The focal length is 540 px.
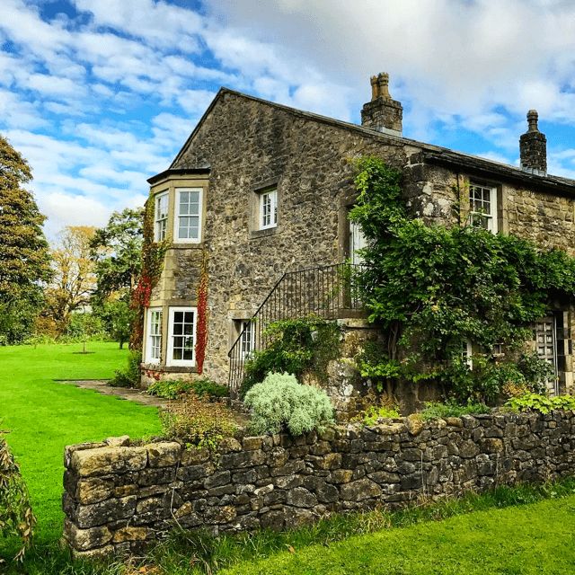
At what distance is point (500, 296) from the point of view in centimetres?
1120

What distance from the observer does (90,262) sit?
138 feet

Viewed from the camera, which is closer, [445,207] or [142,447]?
[142,447]

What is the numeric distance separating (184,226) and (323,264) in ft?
20.2

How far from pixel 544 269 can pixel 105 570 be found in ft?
34.8

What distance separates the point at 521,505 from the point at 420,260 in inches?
180

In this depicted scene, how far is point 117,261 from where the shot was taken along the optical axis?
3209 cm

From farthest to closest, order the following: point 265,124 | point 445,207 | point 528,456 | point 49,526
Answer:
point 265,124 > point 445,207 > point 528,456 > point 49,526

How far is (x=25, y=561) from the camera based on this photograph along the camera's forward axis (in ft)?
16.4

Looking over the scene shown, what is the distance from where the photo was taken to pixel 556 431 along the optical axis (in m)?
8.35

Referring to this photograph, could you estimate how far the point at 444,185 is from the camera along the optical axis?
436 inches

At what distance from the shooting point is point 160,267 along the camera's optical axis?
16797 millimetres

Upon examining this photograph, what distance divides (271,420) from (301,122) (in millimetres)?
9563

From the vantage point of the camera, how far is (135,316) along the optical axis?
18.9m

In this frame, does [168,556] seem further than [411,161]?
No

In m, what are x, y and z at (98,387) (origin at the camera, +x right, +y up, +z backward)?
(-6.00, -3.18, -17.09)

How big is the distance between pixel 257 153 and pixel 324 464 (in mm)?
10683

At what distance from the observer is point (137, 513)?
17.3ft

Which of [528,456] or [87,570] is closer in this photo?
[87,570]

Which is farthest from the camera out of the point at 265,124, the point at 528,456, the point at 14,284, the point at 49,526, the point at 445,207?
the point at 14,284

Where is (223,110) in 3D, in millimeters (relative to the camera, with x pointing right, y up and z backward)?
(-2007, 5543, -16828)

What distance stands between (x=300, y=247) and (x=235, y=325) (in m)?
3.54

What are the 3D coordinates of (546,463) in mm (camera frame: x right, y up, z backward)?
(3928, -2662, -8164)
